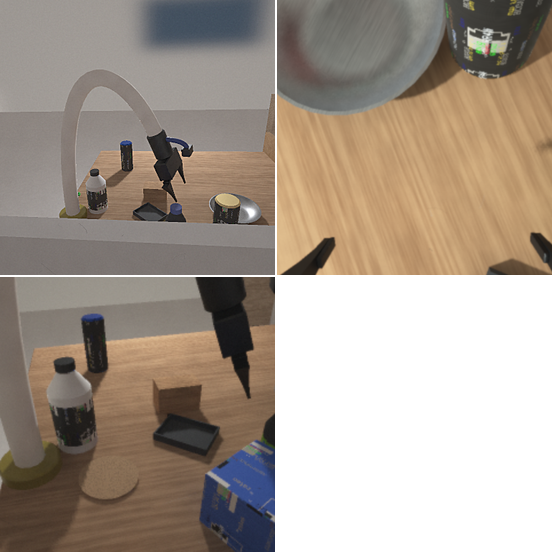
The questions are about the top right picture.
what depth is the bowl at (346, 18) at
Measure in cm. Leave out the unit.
26.1

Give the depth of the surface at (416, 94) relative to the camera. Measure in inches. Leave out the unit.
9.5

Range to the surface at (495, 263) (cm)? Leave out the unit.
20.6

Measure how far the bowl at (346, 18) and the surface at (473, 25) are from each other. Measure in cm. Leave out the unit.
13.6

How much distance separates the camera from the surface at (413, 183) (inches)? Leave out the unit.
9.0

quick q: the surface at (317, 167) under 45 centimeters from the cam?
Yes

